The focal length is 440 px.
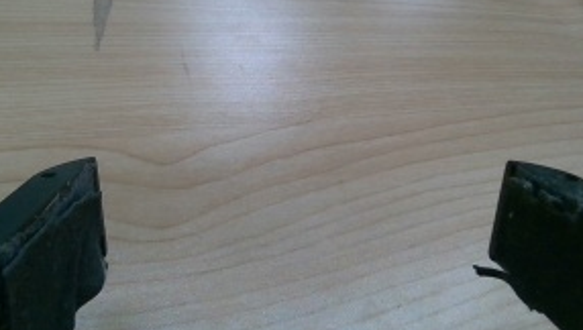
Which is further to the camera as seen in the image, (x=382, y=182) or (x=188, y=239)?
(x=382, y=182)

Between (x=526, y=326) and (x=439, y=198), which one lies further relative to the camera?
(x=439, y=198)

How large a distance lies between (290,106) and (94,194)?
0.338ft

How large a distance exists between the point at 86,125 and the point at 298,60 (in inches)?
3.70

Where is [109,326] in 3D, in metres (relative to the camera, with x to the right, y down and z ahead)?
(-0.046, 0.041, 0.107)

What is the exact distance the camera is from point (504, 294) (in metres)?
0.137

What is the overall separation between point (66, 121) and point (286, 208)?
8.2 centimetres

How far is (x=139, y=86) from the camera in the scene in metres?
0.166

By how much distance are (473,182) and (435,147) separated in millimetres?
19

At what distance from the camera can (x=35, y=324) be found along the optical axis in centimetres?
6.4

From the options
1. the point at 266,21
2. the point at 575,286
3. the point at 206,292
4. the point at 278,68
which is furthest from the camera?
the point at 266,21

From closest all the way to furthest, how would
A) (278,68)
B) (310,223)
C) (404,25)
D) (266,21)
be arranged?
(310,223)
(278,68)
(266,21)
(404,25)

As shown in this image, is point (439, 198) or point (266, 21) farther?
point (266, 21)

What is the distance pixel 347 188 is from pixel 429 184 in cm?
3.1

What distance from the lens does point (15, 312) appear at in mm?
59

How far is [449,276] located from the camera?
138 mm

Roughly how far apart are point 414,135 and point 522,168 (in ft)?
0.295

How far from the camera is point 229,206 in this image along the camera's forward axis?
138 millimetres

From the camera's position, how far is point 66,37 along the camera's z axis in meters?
0.177

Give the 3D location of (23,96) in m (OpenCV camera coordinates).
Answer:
(-0.096, -0.025, 0.151)

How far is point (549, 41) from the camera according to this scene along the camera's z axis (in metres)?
0.249

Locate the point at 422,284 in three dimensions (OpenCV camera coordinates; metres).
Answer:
(0.038, 0.035, 0.134)

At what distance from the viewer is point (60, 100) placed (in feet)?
0.504
